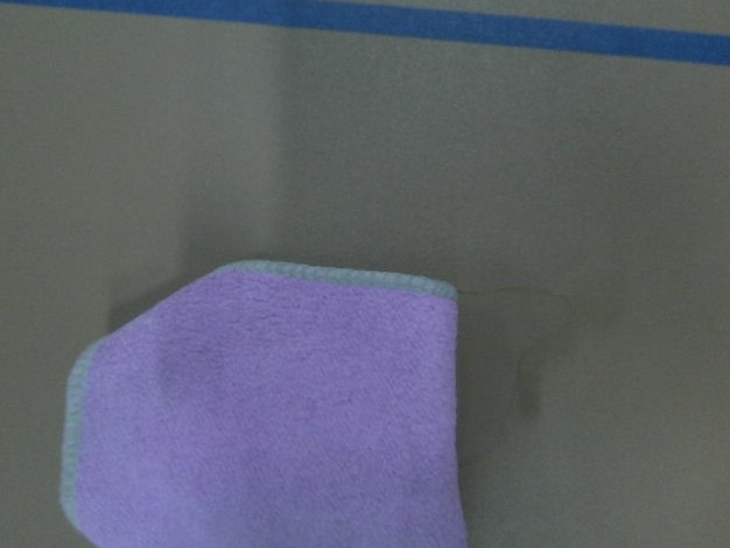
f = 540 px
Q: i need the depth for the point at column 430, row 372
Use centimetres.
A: Roughly 17.7 centimetres.
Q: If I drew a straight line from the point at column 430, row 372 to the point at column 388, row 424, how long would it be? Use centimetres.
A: approx 2.2 centimetres
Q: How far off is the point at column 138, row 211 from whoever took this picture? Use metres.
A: Approximately 0.201 metres.
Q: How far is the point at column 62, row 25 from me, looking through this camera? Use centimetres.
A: It's 19.6 centimetres away.
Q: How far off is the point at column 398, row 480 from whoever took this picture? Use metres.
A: 0.173 metres or so.
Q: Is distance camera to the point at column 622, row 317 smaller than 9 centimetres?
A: No.
